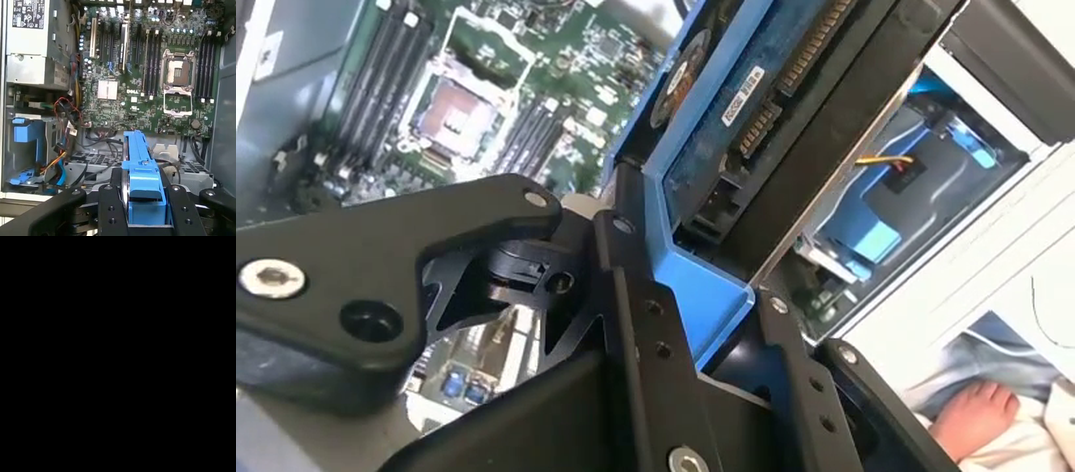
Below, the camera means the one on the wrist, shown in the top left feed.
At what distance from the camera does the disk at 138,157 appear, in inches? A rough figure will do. About 6 inches
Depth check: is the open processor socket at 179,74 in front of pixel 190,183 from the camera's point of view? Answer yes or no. No
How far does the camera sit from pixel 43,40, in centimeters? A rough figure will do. About 31 centimeters
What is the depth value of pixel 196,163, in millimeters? About 455 millimeters
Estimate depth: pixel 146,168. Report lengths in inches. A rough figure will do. About 5 inches
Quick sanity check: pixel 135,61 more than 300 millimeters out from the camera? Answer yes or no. Yes
